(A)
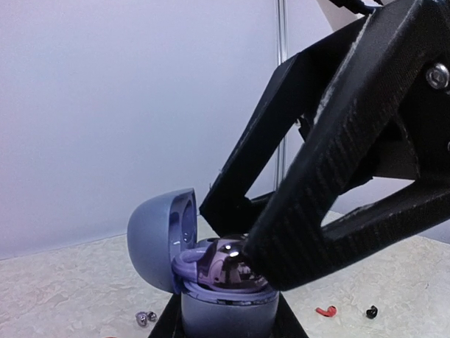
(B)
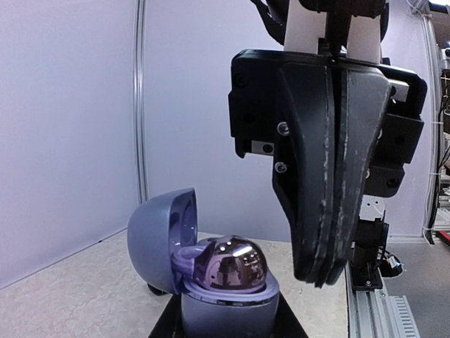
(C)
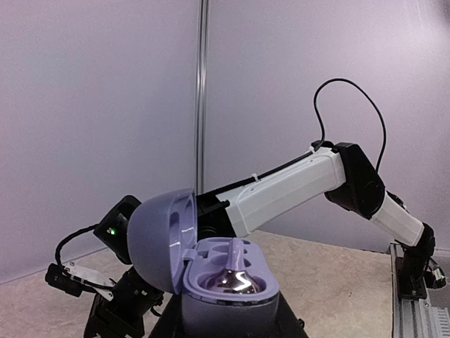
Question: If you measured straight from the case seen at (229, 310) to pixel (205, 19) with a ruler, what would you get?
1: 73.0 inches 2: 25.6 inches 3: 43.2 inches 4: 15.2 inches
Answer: 3

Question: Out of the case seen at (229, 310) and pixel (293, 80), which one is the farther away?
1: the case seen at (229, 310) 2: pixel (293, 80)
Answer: 2

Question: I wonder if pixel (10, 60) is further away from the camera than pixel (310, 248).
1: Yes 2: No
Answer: 2

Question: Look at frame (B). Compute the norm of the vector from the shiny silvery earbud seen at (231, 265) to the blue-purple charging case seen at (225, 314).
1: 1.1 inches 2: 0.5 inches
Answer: 2

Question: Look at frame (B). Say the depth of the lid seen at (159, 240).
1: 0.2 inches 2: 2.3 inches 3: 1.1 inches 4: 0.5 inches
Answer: 2

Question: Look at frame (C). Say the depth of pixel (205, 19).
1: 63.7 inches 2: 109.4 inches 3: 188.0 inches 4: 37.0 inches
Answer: 4

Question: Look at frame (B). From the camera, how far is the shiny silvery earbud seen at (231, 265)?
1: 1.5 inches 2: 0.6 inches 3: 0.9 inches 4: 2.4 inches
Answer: 4

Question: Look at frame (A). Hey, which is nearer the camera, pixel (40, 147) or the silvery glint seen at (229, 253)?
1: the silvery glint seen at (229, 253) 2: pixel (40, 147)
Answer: 1

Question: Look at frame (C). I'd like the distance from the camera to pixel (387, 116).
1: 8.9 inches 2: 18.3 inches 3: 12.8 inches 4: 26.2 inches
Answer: 4

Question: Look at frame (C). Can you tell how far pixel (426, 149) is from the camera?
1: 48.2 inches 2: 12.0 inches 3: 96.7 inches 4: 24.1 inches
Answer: 4

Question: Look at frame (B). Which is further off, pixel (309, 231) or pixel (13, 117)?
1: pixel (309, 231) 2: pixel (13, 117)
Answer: 2

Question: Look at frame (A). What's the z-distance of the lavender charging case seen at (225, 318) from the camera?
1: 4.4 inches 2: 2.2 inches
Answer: 2

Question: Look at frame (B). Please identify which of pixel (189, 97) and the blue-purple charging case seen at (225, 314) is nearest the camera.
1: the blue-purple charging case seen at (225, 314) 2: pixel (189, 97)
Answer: 1

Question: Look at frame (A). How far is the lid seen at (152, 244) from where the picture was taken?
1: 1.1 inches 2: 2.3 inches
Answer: 2

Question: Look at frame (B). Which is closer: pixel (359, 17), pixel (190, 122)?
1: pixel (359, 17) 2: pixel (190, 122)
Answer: 1

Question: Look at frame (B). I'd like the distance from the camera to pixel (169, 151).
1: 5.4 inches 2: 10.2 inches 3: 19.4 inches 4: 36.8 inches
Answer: 4

